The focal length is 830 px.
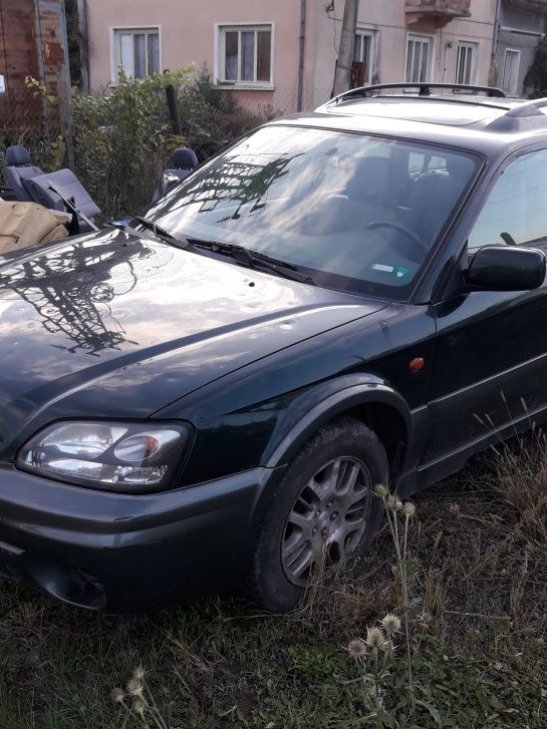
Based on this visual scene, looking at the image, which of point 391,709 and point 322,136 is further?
point 322,136

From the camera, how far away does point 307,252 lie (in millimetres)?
3331

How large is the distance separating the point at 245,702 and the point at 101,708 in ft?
1.42

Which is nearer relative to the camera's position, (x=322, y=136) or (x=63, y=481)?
(x=63, y=481)

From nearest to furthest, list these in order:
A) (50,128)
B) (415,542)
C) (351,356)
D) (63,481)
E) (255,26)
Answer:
(63,481)
(351,356)
(415,542)
(50,128)
(255,26)

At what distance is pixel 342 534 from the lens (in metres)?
2.97

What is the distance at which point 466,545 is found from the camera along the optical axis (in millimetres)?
3409

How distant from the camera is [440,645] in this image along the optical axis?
2742mm

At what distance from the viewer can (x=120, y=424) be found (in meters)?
2.34

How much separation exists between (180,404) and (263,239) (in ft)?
4.13

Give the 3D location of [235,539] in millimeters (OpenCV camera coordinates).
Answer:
(-114, 528, 2478)

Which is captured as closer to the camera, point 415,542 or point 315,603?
point 315,603

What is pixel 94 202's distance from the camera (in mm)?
9013

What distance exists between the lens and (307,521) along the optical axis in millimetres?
2789

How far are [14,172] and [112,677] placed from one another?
583 centimetres

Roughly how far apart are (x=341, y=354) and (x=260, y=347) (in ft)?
0.97

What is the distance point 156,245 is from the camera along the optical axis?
11.8 feet

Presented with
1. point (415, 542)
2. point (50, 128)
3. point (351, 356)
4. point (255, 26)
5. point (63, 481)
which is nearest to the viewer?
point (63, 481)

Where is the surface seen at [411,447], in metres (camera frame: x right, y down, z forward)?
(0.52, 0.32, 3.16)

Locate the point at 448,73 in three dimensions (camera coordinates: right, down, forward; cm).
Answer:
(499, -831, 2421)

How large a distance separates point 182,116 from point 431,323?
14284mm

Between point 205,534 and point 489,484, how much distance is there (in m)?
1.87

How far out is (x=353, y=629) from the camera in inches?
110
